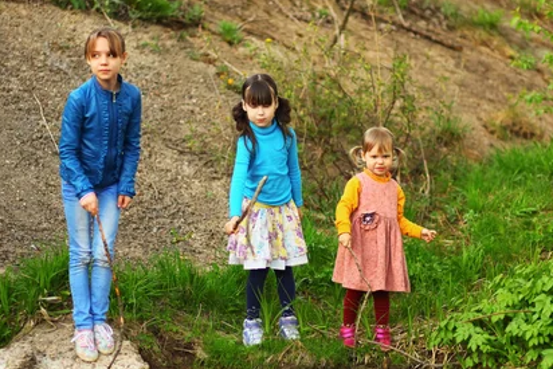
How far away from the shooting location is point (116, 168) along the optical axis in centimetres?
661

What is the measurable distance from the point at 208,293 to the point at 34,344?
135 cm

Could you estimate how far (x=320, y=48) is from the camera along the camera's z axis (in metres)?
10.1

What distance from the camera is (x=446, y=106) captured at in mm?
10217

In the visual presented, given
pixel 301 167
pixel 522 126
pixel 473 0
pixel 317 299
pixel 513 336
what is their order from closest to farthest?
1. pixel 513 336
2. pixel 317 299
3. pixel 301 167
4. pixel 522 126
5. pixel 473 0

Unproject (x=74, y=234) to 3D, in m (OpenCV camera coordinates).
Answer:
(-1.23, 0.30, 6.49)

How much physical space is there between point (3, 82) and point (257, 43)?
2.81 meters

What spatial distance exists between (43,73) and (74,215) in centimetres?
376

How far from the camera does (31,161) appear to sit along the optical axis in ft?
28.8

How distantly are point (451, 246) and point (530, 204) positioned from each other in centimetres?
99

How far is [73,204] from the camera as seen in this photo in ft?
21.2

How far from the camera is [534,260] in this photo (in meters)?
7.83

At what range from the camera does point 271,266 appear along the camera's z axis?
6943 mm

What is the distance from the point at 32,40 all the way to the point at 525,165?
4.76 metres

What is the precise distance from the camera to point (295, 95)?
956 centimetres

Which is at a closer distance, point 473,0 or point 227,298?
point 227,298

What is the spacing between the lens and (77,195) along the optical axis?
6.39 meters

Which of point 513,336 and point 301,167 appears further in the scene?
point 301,167

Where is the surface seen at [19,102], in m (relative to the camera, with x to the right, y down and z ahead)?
(-2.27, -0.72, 9.44)

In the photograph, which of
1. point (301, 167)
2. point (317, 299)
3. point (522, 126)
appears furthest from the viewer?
point (522, 126)

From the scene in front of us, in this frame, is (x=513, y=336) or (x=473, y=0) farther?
(x=473, y=0)

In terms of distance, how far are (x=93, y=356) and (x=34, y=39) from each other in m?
4.63

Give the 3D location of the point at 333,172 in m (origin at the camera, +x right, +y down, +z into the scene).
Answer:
(0.50, -0.11, 9.58)
